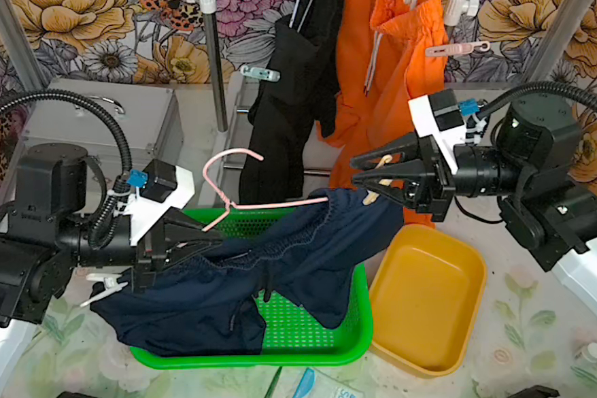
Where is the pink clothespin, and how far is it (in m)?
(434, 50), 0.674 m
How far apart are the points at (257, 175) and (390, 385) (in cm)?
39.0
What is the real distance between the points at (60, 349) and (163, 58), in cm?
65.2
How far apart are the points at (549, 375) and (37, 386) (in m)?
0.817
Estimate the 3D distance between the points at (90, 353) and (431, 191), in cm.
61.7
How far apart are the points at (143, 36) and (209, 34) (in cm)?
33.0
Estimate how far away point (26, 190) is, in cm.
48.7
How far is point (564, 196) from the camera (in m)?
0.529
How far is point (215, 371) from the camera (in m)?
0.825
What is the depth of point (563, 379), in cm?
82.7
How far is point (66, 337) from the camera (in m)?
0.863
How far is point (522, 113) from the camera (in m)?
0.514
